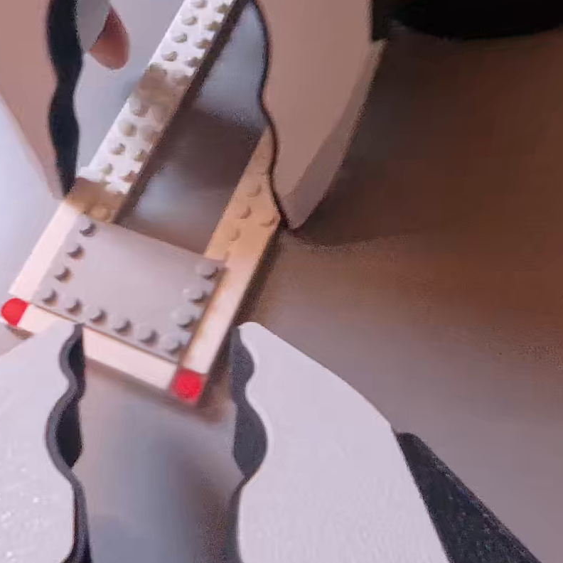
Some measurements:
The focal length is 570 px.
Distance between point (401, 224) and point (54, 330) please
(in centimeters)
approx. 10.9 cm
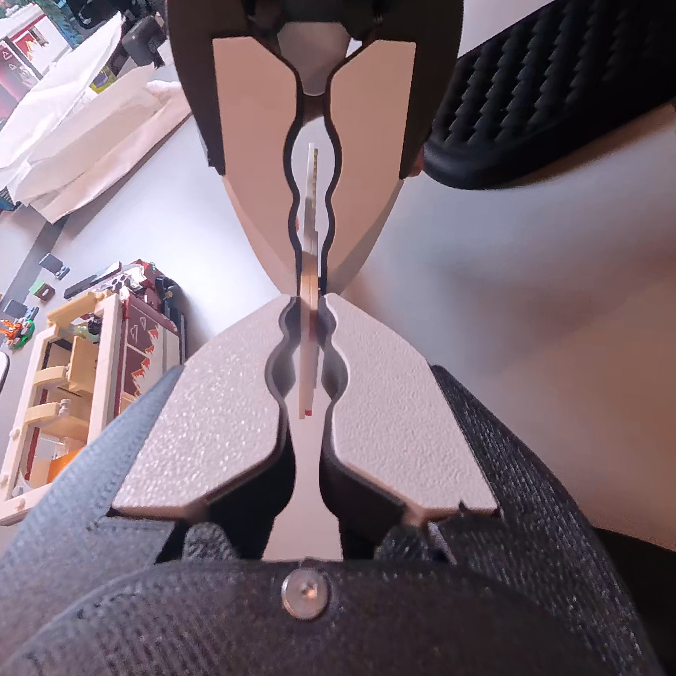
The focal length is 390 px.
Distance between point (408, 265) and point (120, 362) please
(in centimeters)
approx. 17.8 cm
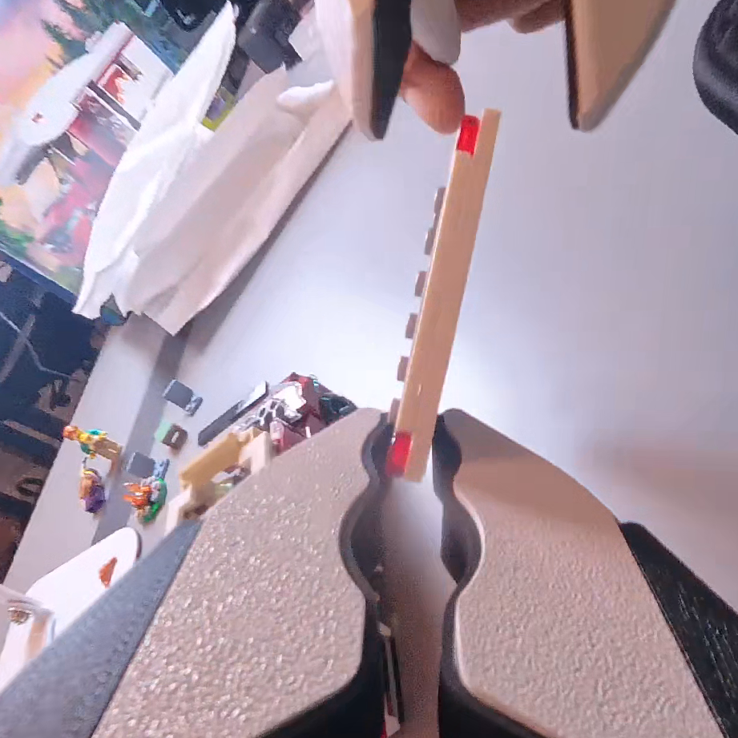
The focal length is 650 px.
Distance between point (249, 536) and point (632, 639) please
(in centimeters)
approx. 5.3 cm
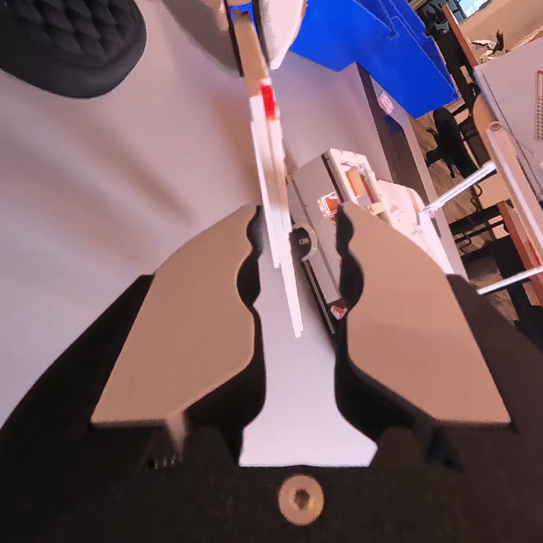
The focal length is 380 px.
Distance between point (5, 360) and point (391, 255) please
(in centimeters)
approx. 15.7 cm
